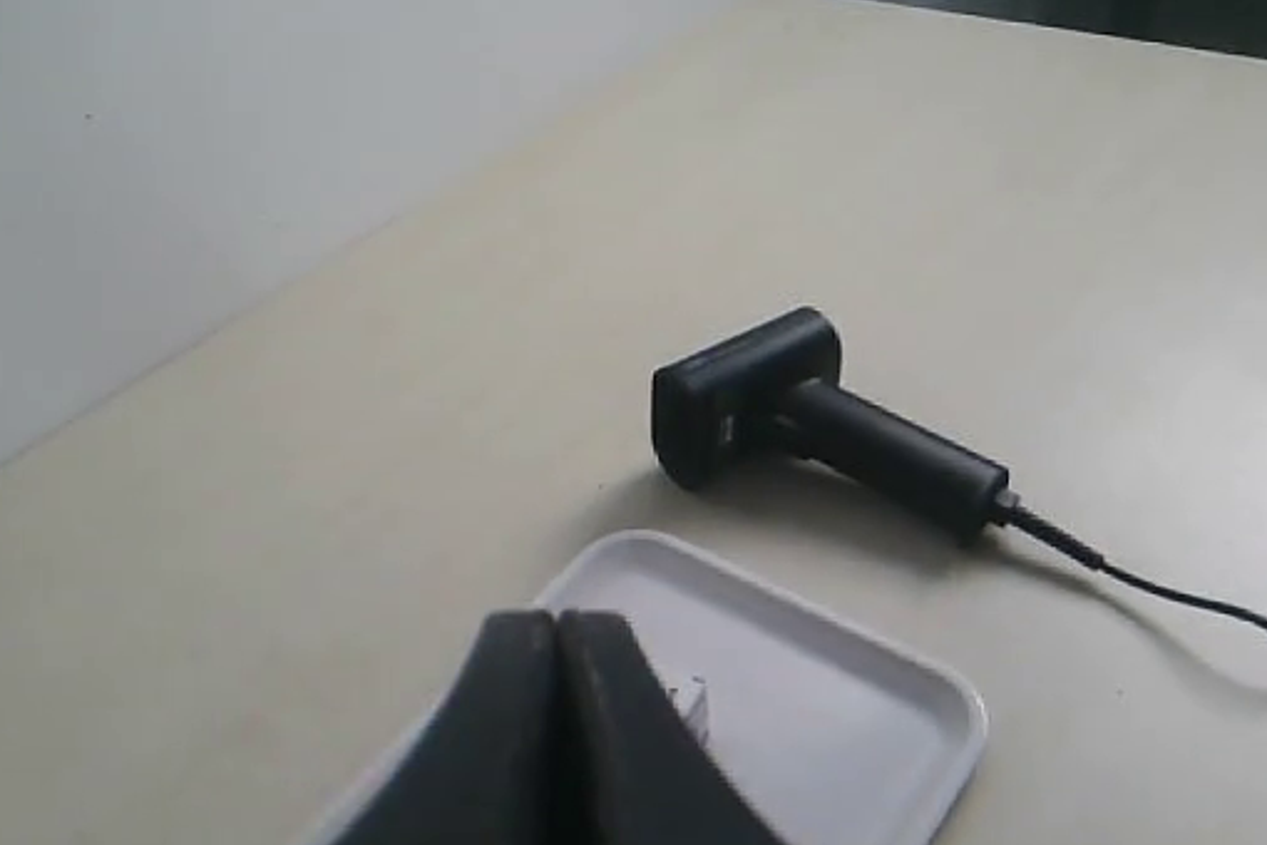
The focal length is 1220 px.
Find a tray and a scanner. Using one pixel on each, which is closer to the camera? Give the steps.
Tray: pixel (858, 741), depth ~ 48.6 cm
Scanner: pixel (808, 423), depth ~ 60.0 cm
Compare the depths: 48.6 < 60.0
Closer to the camera: tray
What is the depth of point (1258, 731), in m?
0.465
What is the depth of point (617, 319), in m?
0.740
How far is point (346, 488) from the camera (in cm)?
65.3
